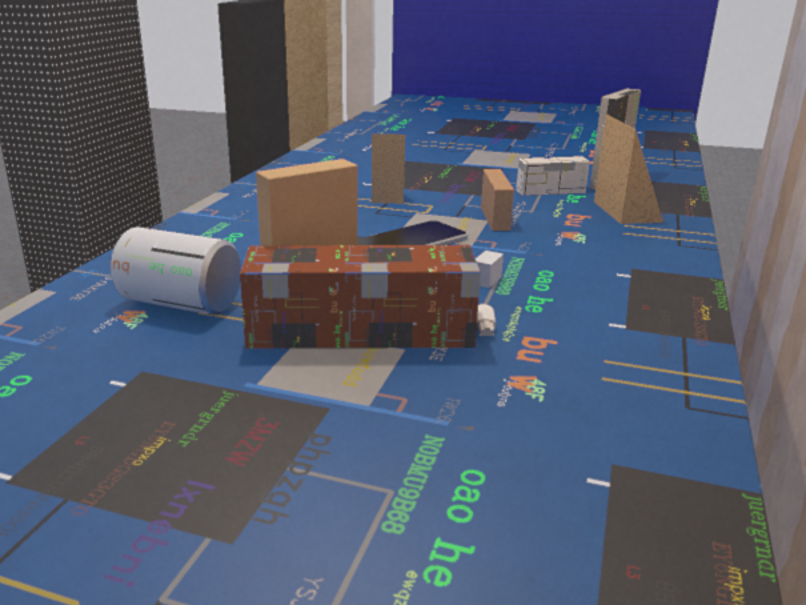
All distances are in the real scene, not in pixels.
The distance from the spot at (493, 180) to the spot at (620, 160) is 167 mm.
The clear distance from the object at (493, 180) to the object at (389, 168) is 109 mm.
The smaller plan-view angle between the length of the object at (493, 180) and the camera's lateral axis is 87 deg.
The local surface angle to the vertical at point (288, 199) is 0 deg.
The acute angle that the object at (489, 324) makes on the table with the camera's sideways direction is 88 deg.
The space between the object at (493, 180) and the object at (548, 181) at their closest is 75 mm.
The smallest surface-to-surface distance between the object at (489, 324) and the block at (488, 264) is 69 mm.
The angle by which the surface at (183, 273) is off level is 67 deg.
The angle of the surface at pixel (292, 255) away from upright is 90 deg.
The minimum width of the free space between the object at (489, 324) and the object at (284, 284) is 5 mm.
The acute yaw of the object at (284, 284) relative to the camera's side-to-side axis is 4 deg.
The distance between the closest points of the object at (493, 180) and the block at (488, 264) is 144 mm.
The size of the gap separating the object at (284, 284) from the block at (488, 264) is 77 mm.
